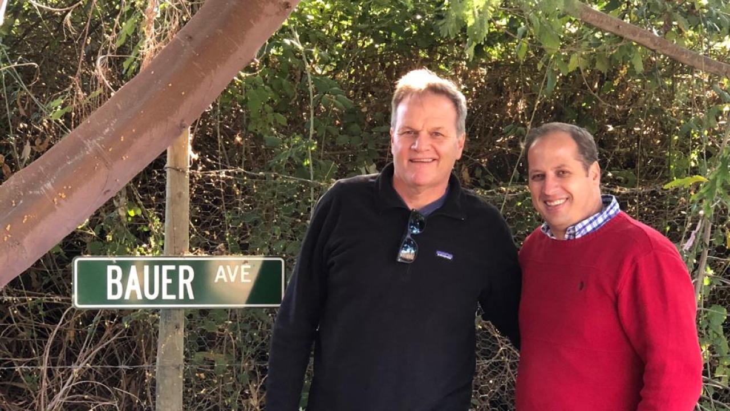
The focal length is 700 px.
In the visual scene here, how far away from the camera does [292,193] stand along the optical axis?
3.46 metres

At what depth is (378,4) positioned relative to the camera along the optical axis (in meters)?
4.55

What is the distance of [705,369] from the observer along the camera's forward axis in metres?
3.84

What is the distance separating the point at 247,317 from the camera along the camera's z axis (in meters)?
3.52

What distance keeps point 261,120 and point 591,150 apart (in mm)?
2345

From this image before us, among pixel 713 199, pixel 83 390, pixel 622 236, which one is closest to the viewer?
pixel 622 236

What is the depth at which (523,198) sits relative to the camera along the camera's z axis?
3.52 meters

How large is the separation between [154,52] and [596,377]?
6.86 ft

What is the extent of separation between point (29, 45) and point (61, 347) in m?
1.98

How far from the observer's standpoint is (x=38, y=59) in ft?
15.1

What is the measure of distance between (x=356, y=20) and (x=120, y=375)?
8.86 ft

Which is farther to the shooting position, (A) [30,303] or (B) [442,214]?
(A) [30,303]

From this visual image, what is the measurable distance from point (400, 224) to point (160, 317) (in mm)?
1152

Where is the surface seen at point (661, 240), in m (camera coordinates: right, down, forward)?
(0.86, 0.10, 2.03)

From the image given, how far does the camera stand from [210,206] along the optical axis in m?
3.64

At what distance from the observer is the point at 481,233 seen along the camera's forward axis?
238cm

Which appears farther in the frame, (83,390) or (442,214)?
(83,390)

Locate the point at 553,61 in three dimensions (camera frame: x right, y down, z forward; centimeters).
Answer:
(101, -77, 376)

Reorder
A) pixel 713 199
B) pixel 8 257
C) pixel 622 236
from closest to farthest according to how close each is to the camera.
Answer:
pixel 8 257
pixel 622 236
pixel 713 199

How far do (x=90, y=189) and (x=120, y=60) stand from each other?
2835 mm

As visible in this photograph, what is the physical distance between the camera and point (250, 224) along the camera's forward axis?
3.54 m

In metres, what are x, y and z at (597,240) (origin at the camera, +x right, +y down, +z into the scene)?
(0.71, 0.10, 2.12)

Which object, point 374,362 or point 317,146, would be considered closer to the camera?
point 374,362
